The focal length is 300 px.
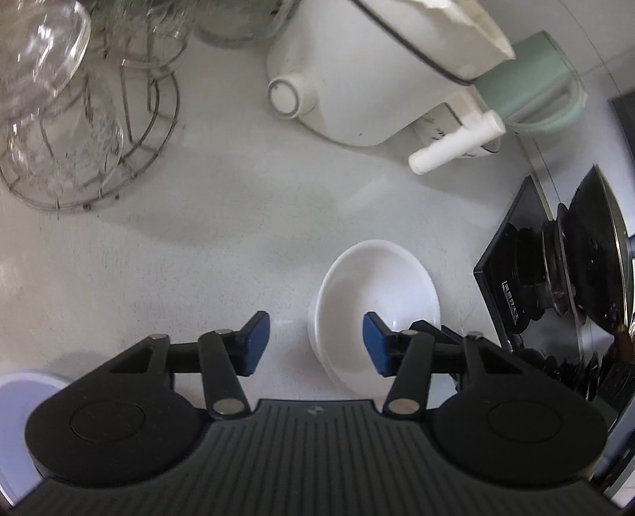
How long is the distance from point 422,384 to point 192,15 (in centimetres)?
34.0

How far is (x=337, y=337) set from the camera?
23.0 cm

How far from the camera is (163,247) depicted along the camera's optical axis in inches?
7.22

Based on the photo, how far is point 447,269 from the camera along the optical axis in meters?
0.32

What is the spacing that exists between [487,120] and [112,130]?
0.28 meters

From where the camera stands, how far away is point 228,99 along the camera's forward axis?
0.23 meters

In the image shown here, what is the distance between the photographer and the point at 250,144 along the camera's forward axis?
234 mm

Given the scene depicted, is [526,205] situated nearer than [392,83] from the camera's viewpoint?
No

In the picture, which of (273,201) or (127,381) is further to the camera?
(273,201)

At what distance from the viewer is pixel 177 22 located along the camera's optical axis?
0.14m

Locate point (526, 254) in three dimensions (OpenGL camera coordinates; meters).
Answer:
(0.377, -0.008, -0.440)

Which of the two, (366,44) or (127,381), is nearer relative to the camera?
(127,381)

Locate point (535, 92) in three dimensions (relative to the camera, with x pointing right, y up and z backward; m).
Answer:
(0.369, 0.267, -0.348)

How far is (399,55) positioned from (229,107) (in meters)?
0.15

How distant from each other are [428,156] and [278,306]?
206 mm

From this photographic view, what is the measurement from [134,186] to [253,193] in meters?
0.09

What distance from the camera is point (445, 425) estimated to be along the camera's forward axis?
0.05 m

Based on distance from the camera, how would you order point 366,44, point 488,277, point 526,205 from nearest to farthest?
point 366,44
point 488,277
point 526,205

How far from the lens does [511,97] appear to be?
385 mm

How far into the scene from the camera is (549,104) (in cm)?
34.7

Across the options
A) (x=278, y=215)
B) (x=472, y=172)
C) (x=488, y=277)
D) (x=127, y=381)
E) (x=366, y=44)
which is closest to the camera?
(x=127, y=381)

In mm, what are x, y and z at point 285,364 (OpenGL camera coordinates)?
(-23, -84, -207)

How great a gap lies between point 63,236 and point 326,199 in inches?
8.46
